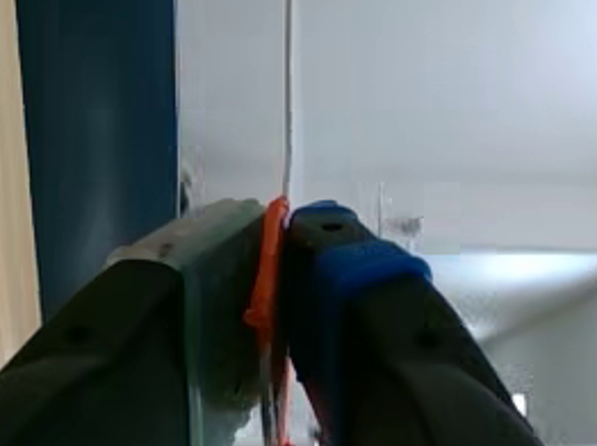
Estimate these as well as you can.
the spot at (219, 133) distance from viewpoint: 98.0 in
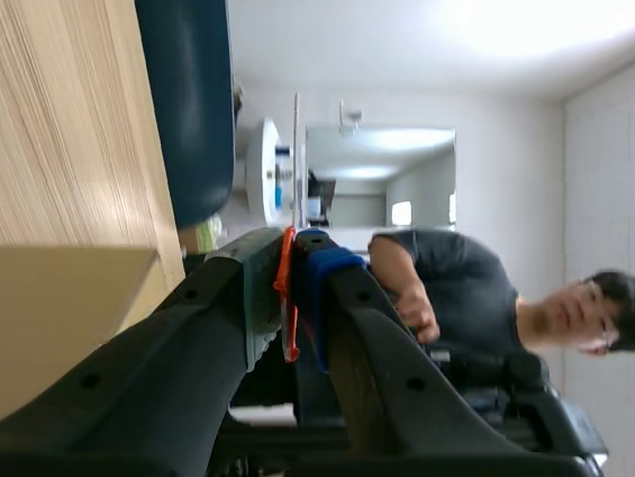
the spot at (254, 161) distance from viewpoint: 90.7 in
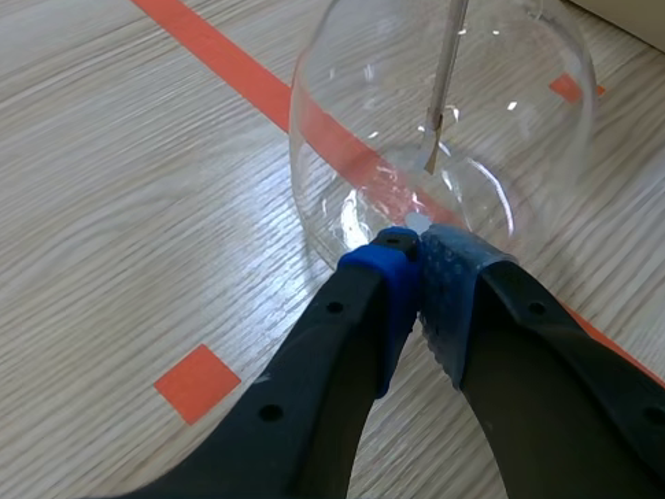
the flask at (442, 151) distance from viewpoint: 5.6 in
